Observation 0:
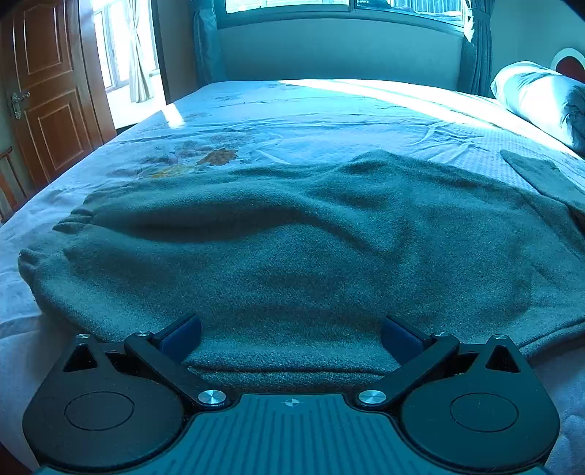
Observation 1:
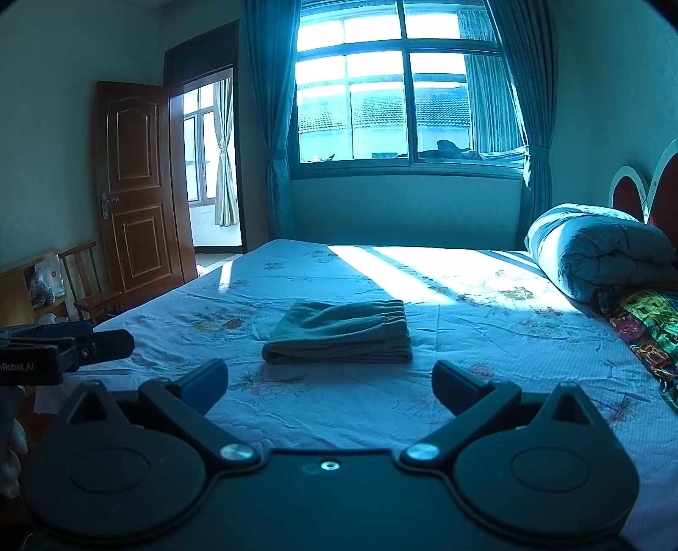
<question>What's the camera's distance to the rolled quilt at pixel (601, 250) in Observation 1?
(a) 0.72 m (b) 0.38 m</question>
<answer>a</answer>
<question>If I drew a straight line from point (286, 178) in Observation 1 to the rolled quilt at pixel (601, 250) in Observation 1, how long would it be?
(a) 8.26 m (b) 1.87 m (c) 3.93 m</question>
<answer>b</answer>
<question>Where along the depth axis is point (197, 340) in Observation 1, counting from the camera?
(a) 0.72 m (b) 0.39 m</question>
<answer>a</answer>
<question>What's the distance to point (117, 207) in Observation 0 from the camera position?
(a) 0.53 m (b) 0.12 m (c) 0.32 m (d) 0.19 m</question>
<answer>d</answer>
